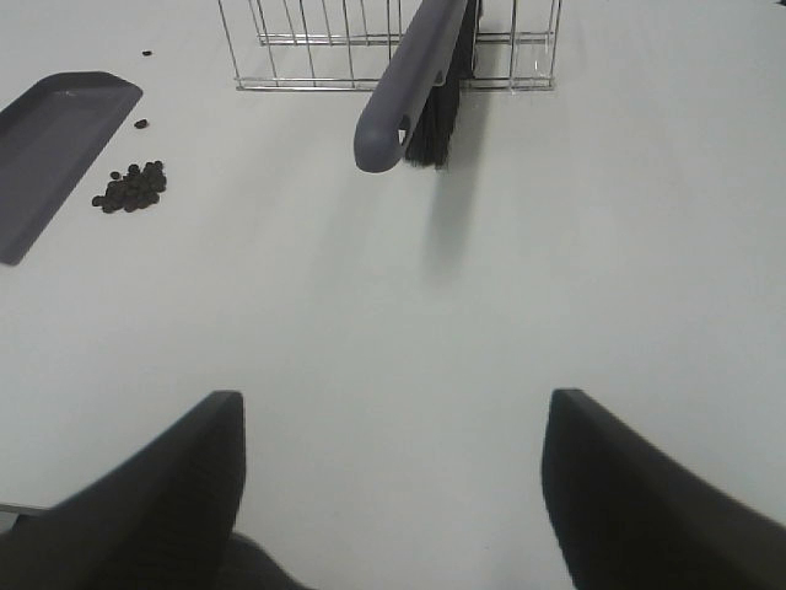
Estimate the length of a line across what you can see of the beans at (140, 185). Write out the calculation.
Physical span ≈ 5.9 cm
Edges: (94, 196), (166, 180)
Span in the image = sqrt((166 - 94)^2 + (196 - 180)^2) = 74 px
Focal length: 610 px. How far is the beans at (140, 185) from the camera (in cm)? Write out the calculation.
Depth = focal length * physical span / span in the image = 610 * 5.9 / 74 = 48.6 cm
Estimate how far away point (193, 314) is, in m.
0.425
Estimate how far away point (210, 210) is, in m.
0.490
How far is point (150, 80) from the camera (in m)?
0.615
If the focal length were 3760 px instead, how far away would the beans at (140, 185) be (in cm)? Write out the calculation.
Depth = focal length * physical span / span in the image = 3760 * 5.9 / 74 = 299.8 cm
